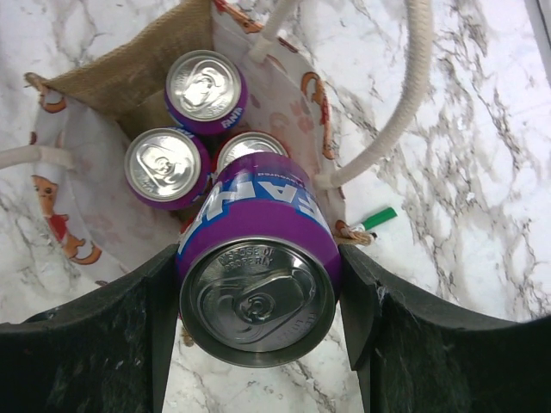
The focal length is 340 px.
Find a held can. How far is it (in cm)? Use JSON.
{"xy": [258, 258], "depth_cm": 11.2}
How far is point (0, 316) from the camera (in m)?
0.34
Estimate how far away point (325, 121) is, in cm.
23.6
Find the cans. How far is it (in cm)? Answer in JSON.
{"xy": [163, 164], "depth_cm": 24.8}
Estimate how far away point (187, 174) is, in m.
0.25
